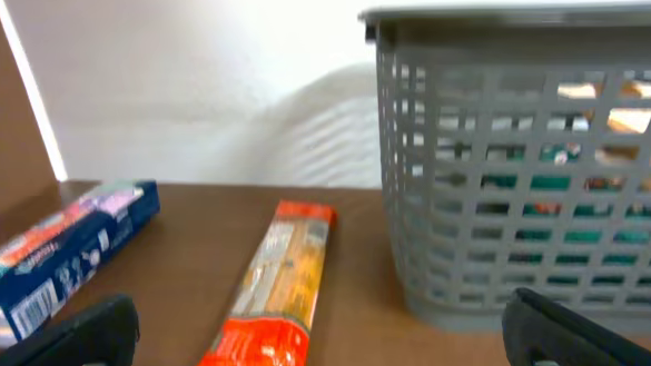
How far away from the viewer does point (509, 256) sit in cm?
27.8

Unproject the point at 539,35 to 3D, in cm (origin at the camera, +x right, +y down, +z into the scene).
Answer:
(12.0, -8.3, 20.0)

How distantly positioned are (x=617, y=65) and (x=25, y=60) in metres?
0.784

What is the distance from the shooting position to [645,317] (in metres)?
0.314

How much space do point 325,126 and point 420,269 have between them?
0.349m

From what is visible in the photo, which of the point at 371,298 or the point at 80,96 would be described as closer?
the point at 371,298

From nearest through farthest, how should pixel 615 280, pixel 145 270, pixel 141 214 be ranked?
pixel 615 280, pixel 145 270, pixel 141 214

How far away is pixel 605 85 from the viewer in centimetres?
20.9

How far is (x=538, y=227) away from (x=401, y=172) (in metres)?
0.106

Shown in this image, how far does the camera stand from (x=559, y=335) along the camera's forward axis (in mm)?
74

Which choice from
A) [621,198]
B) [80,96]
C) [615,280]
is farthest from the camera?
[80,96]

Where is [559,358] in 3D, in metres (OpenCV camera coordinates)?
(0.049, 0.037, 0.075)

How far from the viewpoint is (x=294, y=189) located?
641 millimetres

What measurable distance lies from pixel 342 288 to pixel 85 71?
1.815 ft

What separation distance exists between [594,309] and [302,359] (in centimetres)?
25.4

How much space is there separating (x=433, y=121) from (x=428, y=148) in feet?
0.064

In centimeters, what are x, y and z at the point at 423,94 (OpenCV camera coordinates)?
(6.4, -5.8, 23.5)

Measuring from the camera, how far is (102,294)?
391 mm

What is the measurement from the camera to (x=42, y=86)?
61.5 cm

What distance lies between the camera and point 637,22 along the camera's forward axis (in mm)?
189

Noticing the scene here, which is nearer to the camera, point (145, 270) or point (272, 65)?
point (145, 270)

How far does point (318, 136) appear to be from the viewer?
614mm
